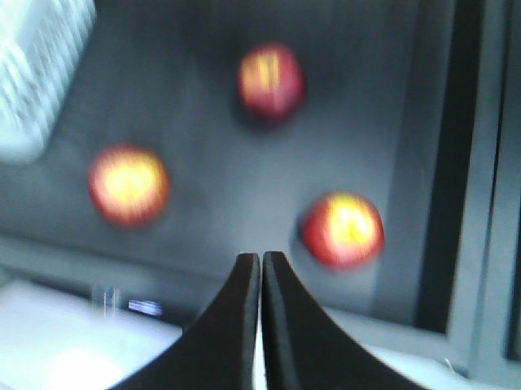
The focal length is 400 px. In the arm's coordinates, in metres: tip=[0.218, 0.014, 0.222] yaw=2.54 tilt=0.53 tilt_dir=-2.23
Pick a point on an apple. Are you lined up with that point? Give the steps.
Apple: at (343, 227)
Where the gripper would land: (243, 256)
Error right in the picture ≈ 0.088 m
Error up in the picture ≈ 0.029 m
Picture right, in the arm's axes = (cos(yaw), sin(yaw)) = (cos(2.54), sin(2.54)) = (-0.824, 0.566)
Picture up, in the arm's axes = (-sin(yaw), cos(yaw)) = (-0.566, -0.824)
Move = error right · picture right + error up · picture up = 0.088 · (-0.824, 0.566) + 0.029 · (-0.566, -0.824) = (-0.089, 0.026) m
New position = tip + move = (0.218, 0.014) + (-0.089, 0.026) = (0.129, 0.040) m
Length of the move = √((-0.089)² + 0.026²) = 0.093 m
Lined up (within 0.02 m)? 0.093 ≥ 0.02, so no
